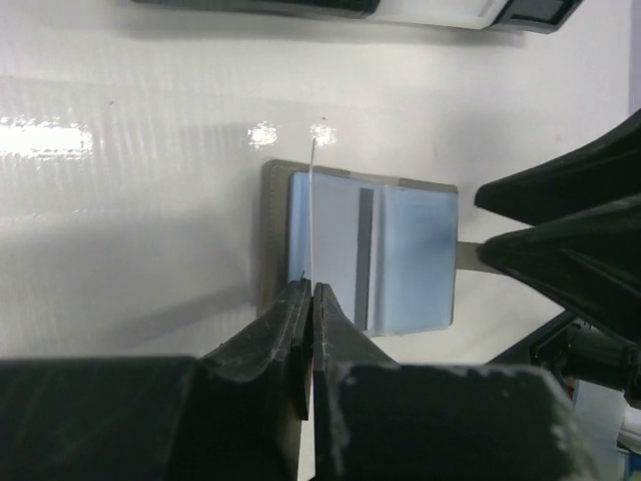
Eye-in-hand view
What's the 3D distance point (24, 79) to the edge-on card at (312, 199)?
(A) 5.2 cm
(B) 8.1 cm
(C) 12.7 cm
(D) 3.3 cm
Answer: C
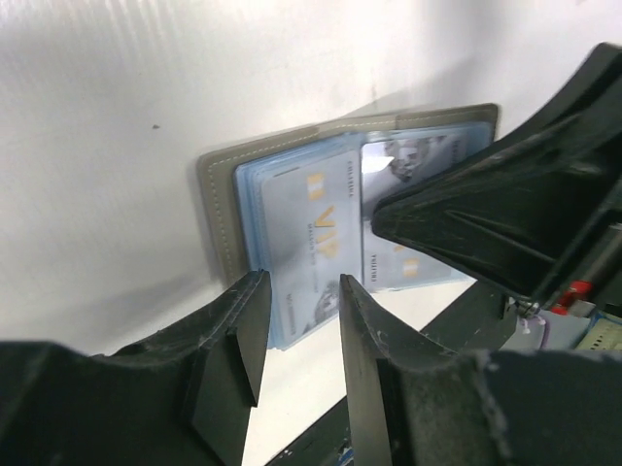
What's the 3D distance point (108, 71) to the VIP card at (313, 238)?
(A) 10.3 cm
(B) 34.8 cm
(C) 18.9 cm
(D) 64.1 cm
Answer: A
